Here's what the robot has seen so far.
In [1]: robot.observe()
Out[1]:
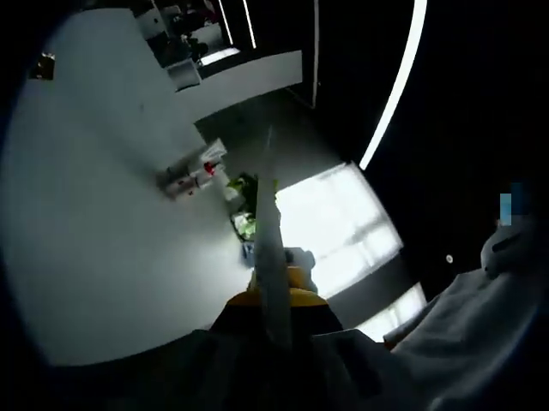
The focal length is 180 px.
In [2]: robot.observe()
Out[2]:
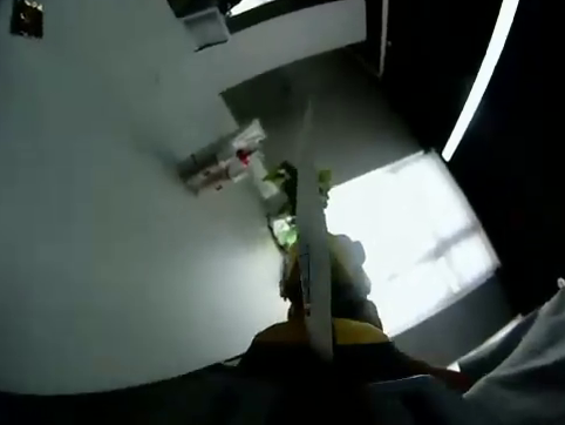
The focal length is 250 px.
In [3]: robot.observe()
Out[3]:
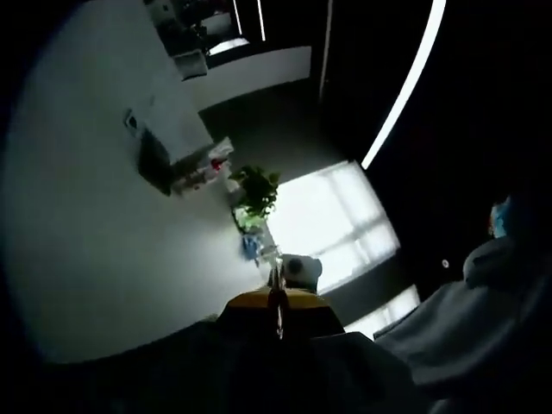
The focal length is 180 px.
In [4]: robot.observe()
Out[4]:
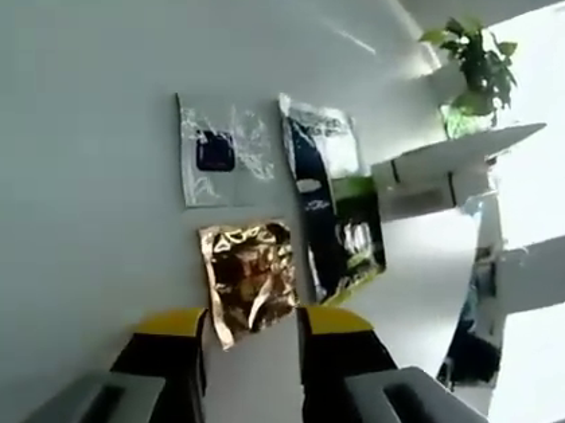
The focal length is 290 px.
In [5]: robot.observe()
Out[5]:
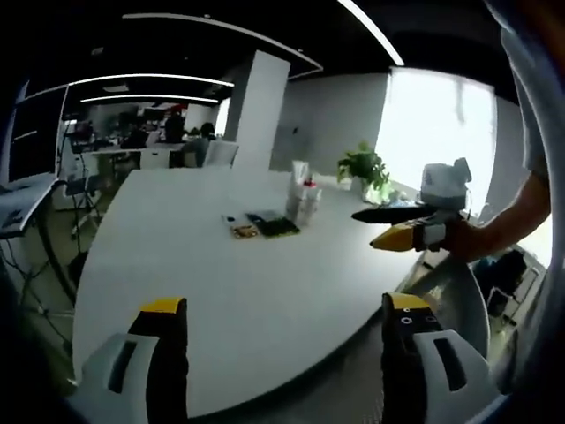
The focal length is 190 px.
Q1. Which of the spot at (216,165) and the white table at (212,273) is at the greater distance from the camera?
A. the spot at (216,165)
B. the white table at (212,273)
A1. A

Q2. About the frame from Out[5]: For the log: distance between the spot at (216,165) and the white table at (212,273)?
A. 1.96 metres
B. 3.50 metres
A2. A

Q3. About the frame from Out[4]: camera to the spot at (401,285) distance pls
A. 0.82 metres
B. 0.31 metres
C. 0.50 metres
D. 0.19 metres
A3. B

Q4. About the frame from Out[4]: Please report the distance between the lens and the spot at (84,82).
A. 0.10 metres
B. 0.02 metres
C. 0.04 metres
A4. A

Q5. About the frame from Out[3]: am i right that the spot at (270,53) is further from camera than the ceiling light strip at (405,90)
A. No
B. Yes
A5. B

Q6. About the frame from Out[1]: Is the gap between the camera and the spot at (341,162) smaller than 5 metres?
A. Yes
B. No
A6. A

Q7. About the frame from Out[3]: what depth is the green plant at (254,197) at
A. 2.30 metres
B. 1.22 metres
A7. B

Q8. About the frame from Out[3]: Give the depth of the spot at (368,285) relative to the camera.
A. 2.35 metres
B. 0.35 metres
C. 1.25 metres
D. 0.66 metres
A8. A

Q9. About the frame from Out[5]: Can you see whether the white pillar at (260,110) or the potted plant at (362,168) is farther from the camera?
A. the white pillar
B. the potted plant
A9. A

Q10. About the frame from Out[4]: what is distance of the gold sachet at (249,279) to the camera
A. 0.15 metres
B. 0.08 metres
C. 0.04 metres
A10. A

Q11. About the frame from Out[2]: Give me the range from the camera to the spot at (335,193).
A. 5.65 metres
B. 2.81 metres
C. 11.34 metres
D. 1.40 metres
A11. B

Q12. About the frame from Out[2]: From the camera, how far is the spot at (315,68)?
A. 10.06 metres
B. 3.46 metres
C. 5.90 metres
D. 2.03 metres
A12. B

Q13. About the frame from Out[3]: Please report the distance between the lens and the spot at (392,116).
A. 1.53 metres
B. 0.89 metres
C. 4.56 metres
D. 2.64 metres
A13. A

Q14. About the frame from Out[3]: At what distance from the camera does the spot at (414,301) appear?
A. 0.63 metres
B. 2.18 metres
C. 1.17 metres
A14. B

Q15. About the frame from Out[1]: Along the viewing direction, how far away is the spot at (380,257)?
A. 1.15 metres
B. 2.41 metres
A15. B

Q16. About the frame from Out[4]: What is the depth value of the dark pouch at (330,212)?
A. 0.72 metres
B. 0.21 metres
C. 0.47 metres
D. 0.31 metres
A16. B

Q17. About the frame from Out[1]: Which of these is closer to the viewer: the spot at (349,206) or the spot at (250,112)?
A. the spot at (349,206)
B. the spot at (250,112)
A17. A

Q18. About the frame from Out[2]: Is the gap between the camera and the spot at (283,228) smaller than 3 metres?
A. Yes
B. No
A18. A

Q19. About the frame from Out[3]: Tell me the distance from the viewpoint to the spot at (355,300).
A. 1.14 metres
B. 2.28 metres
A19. B

